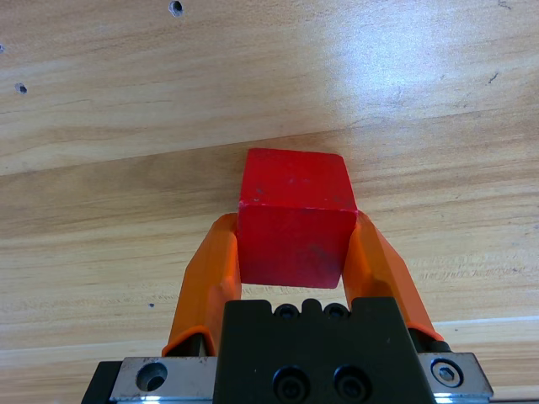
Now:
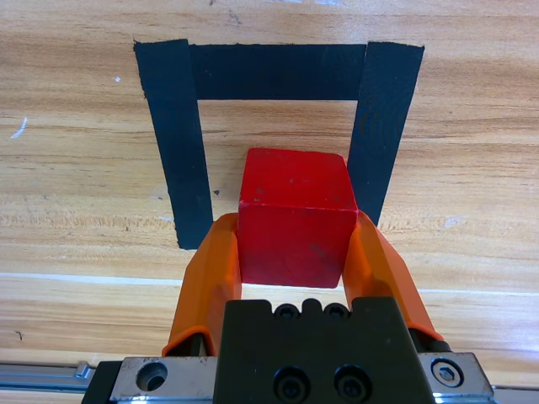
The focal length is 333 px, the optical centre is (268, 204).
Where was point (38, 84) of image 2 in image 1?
out of view
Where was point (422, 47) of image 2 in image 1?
out of view
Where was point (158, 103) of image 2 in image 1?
out of view
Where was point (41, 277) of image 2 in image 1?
[530, 318]
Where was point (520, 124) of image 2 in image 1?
out of view
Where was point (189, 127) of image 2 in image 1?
moved
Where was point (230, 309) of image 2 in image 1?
on the gripper
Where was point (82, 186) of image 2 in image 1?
out of view
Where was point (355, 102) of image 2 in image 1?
out of view
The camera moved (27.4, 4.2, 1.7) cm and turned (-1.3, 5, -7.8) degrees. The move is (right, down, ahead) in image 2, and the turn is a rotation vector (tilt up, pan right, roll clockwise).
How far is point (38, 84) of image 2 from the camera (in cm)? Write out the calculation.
In image 1: out of view, so can't triangulate
Depth by eye ≈ 12.9 cm
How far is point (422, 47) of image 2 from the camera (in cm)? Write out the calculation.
In image 1: out of view, so can't triangulate
Depth by eye ≈ 11.4 cm
